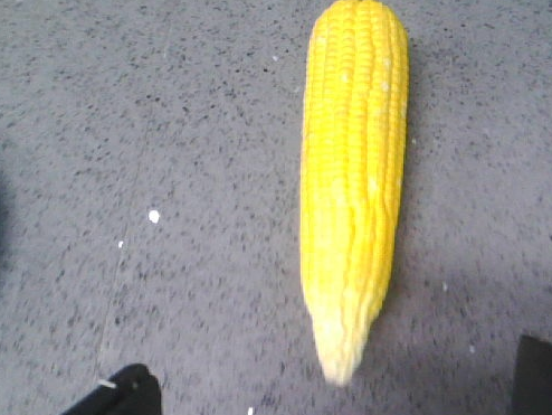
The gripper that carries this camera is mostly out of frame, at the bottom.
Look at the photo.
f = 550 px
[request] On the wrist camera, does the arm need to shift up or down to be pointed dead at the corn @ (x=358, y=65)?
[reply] Up.
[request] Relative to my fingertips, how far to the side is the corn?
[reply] 0.9 centimeters right.
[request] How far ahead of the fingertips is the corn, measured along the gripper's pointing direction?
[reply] 17.5 centimeters.
